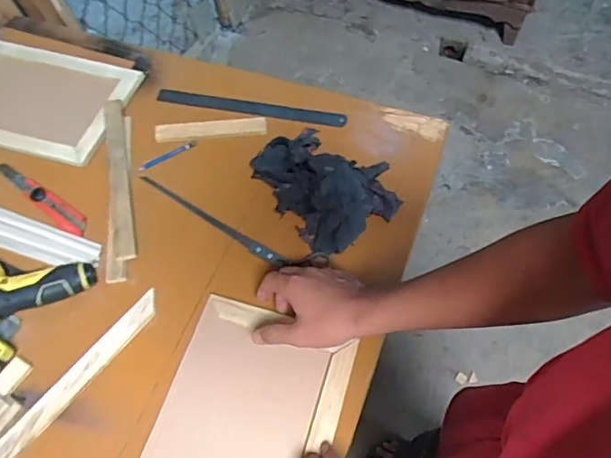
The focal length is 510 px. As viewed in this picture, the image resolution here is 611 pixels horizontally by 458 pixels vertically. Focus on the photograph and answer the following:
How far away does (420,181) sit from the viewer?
77.0 cm

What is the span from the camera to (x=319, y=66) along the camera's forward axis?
1959 millimetres

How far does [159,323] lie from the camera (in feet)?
2.251

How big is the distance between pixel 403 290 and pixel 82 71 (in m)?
0.699

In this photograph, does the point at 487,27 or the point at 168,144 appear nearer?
the point at 168,144

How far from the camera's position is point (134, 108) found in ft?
2.838

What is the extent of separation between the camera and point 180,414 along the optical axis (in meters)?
0.642

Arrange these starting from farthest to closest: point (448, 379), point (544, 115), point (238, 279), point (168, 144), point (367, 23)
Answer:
point (367, 23) → point (544, 115) → point (448, 379) → point (168, 144) → point (238, 279)

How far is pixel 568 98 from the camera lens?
186.7cm

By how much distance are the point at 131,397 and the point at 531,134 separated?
164.0 centimetres

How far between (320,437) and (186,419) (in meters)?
0.169

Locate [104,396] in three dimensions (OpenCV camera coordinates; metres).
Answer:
(-0.242, 0.204, 0.642)

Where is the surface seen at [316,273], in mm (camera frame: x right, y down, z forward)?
(13, 51, 584)

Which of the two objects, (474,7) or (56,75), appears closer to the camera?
(56,75)

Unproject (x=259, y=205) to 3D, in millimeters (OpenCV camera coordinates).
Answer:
(-68, -36, 779)

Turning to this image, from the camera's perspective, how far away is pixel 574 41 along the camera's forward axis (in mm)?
1971

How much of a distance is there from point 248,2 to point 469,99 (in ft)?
3.195

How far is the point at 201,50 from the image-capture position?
6.374 ft

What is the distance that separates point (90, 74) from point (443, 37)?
5.193 feet

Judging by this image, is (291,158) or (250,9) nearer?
(291,158)

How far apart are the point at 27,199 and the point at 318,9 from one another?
1666 mm

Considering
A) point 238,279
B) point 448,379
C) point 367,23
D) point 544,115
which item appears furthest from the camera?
point 367,23

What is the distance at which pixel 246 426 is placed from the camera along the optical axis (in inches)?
25.39
